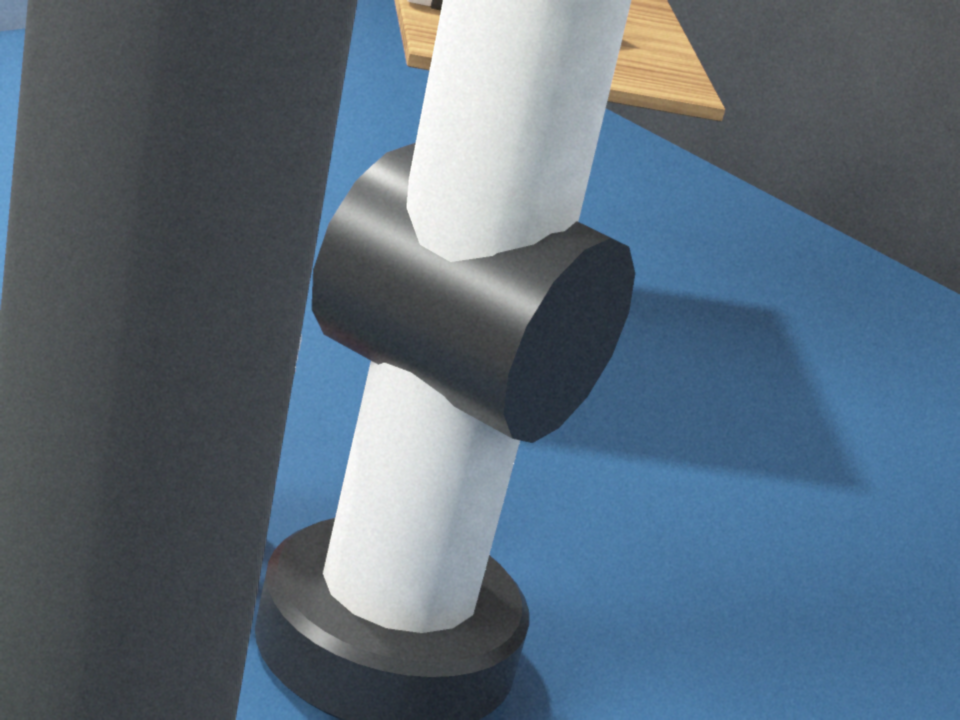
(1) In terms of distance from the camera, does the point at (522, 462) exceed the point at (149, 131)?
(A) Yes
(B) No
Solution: A
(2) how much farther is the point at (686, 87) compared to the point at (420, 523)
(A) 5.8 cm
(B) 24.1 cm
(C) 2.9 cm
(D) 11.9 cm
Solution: B
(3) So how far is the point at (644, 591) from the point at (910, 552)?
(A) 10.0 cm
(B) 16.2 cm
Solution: B
